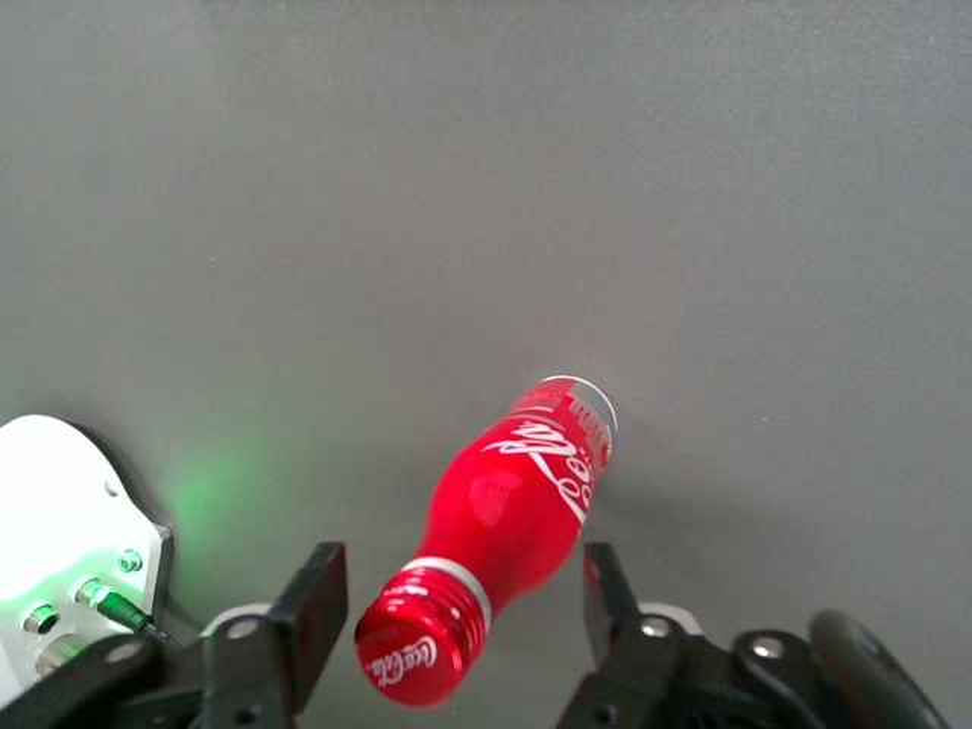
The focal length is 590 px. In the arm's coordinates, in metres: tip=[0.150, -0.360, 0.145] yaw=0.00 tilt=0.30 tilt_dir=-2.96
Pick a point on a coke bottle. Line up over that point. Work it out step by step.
Coke bottle: at (511, 532)
Where the gripper would land: (456, 566)
Offset right in the picture ≈ 0.012 m
Offset up in the picture ≈ 0.006 m
Picture right, in the arm's axes = (cos(yaw), sin(yaw)) = (cos(0.00), sin(0.00)) = (1.000, 0.000)
Picture up, in the arm's axes = (-sin(yaw), cos(yaw)) = (0.000, 1.000)
Move = offset right · picture right + offset up · picture up = 0.012 · (1.000, 0.000) + 0.006 · (0.000, 1.000) = (0.012, 0.006) m
Target = tip + move = (0.150, -0.360) + (0.012, 0.006) = (0.162, -0.354) m
Distance to move = √(0.012² + 0.006²) = 0.013 m
Lined up already (within 0.02 m)? 0.013 < 0.02, so yes
